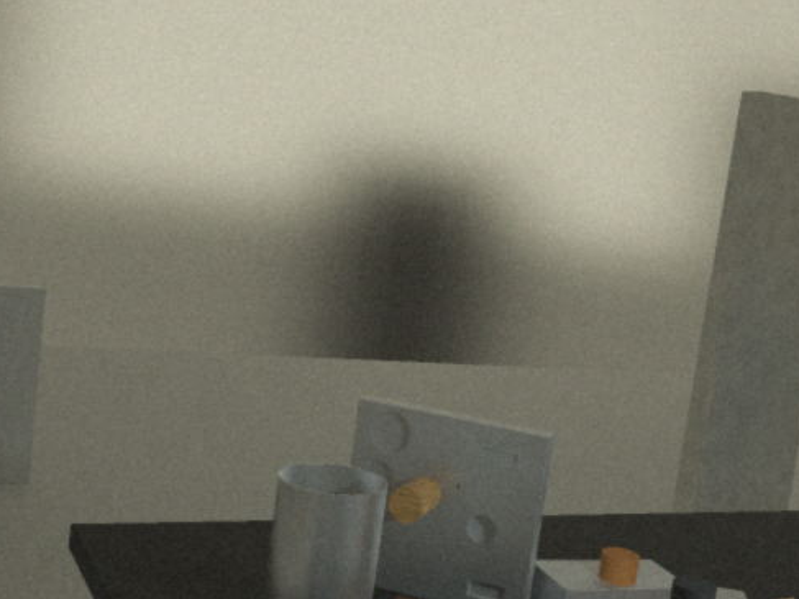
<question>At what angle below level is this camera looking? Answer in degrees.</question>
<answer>7 deg</answer>
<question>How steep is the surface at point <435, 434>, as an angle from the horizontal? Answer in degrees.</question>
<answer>90 deg</answer>
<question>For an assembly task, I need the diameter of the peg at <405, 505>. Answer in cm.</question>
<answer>3.6 centimeters</answer>
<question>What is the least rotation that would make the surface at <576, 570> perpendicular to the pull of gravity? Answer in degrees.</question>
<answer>0 deg</answer>
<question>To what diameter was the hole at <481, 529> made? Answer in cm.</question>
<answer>3.1 centimeters</answer>
